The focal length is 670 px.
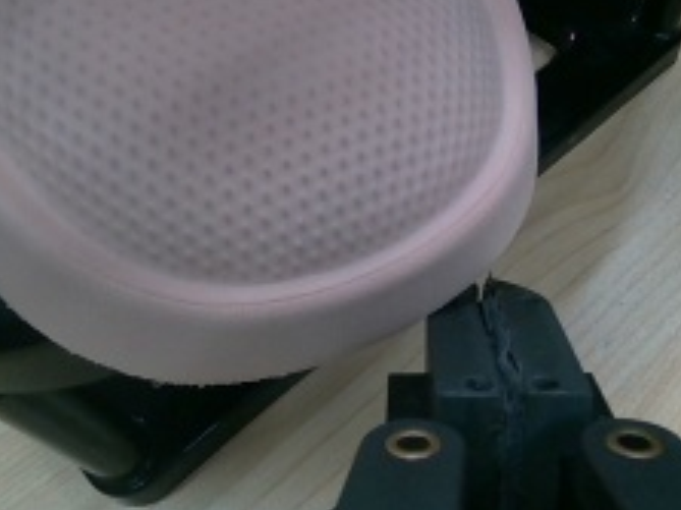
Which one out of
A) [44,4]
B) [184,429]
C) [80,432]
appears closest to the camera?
[44,4]

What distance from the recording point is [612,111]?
0.809ft

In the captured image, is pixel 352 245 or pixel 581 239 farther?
pixel 581 239

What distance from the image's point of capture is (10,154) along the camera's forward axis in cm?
9.3

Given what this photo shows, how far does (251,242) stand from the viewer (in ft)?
0.316

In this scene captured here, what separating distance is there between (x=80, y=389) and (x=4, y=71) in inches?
3.27

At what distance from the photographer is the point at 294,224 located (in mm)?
97

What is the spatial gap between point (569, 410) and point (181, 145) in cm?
6.2

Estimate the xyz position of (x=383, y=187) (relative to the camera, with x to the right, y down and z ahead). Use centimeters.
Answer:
(0.7, -1.0, 9.9)

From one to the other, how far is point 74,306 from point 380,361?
0.124 meters

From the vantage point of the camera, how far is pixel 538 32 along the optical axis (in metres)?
0.272

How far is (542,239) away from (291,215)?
5.83 inches

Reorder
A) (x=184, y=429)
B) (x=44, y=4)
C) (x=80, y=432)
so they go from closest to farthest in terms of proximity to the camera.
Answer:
(x=44, y=4), (x=80, y=432), (x=184, y=429)

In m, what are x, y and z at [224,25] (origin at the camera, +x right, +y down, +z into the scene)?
(-0.016, -0.031, 0.096)

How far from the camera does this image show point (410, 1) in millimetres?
103

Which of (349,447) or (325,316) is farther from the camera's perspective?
(349,447)

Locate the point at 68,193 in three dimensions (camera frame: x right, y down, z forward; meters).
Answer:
(-0.036, -0.008, 0.094)

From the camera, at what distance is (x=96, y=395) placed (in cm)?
16.2

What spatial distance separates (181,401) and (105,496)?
3.2cm

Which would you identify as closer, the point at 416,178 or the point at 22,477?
the point at 416,178

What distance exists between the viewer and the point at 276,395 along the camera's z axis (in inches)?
7.98

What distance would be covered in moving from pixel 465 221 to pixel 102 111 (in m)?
0.053

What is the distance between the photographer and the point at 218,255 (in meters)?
0.096
